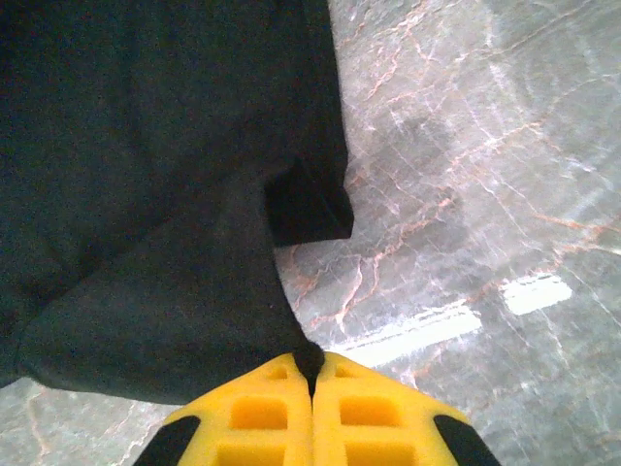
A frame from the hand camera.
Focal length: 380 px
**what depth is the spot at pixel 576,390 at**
Its depth is about 18.9 centimeters.

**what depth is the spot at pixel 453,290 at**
Its depth is about 19.4 centimeters.

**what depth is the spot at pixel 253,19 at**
Its depth is about 18.8 centimeters.

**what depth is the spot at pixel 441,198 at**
Its depth is about 18.6 centimeters.

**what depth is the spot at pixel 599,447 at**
Its depth is about 19.2 centimeters.

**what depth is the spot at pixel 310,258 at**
Its depth is about 21.0 centimeters.

